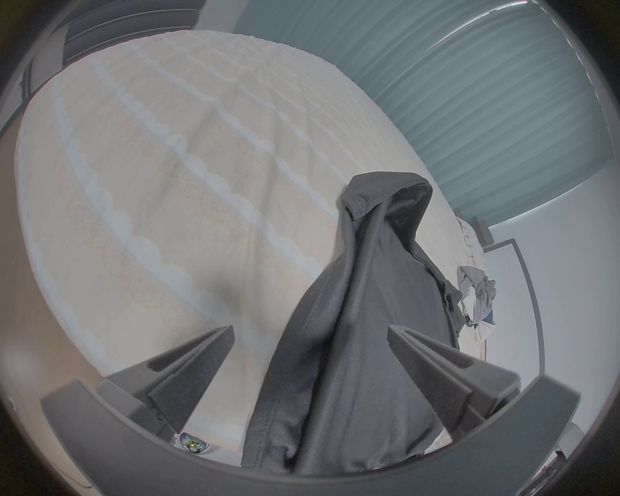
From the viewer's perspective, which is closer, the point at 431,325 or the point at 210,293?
the point at 210,293

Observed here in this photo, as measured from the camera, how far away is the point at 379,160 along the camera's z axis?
1.172ft

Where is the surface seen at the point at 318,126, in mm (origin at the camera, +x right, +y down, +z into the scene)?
(16, -209, 249)

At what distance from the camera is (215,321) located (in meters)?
0.097

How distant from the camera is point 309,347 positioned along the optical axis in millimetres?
120

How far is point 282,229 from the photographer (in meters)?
0.149

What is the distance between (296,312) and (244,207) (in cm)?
9.6

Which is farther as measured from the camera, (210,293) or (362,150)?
(362,150)

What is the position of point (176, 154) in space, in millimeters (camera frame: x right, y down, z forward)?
(-113, -79, 108)

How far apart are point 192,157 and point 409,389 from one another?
381 millimetres

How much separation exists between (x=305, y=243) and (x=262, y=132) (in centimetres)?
14.2

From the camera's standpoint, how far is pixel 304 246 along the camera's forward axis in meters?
0.156

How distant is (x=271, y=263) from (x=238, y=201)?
5.9 cm

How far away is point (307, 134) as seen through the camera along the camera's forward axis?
218 millimetres

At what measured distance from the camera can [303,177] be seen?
184 mm

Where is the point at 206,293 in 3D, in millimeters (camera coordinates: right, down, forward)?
(-69, 31, 100)

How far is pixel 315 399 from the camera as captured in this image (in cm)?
10.5

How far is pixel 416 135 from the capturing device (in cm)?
108.6

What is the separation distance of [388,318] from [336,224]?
13.3 centimetres

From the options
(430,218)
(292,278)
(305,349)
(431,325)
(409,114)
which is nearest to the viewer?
(305,349)

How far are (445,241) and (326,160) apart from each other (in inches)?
23.20

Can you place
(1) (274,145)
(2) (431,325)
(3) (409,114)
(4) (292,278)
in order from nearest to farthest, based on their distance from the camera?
(4) (292,278) < (1) (274,145) < (2) (431,325) < (3) (409,114)
